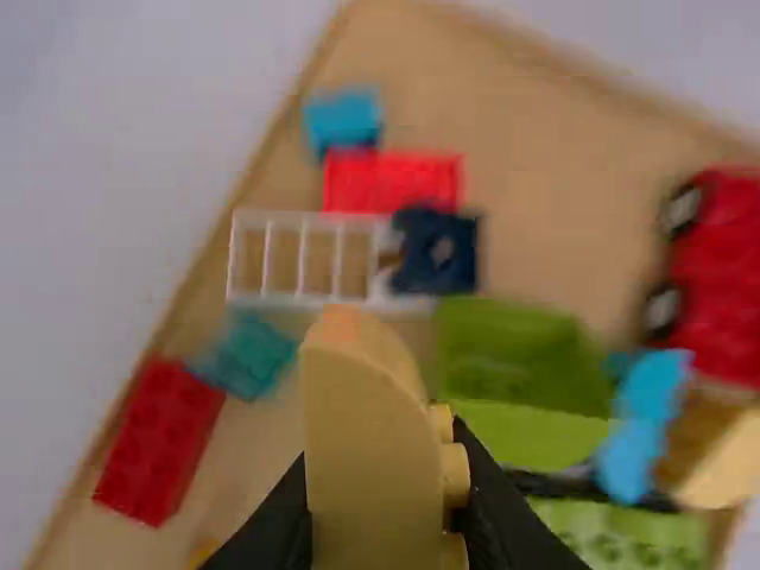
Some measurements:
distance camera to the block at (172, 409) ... 18cm.
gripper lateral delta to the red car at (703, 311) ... Right 13cm.
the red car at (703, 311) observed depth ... 18cm.
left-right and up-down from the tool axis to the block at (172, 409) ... Left 9cm, down 5cm.
